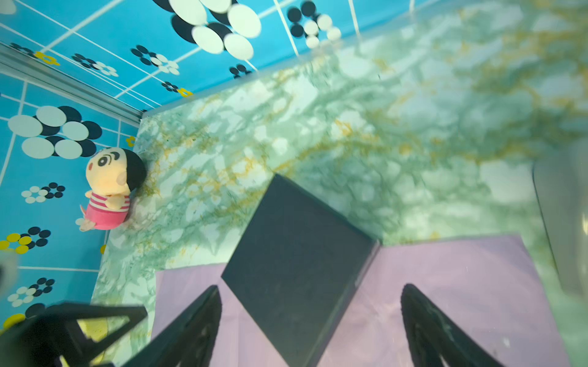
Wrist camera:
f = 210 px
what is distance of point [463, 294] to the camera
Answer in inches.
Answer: 7.9
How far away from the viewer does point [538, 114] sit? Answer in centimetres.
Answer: 21.0
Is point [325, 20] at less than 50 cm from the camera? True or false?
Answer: true
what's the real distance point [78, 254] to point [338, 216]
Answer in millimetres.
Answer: 713
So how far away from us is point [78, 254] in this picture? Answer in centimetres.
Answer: 52.6
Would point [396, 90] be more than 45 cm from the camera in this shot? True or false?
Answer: false
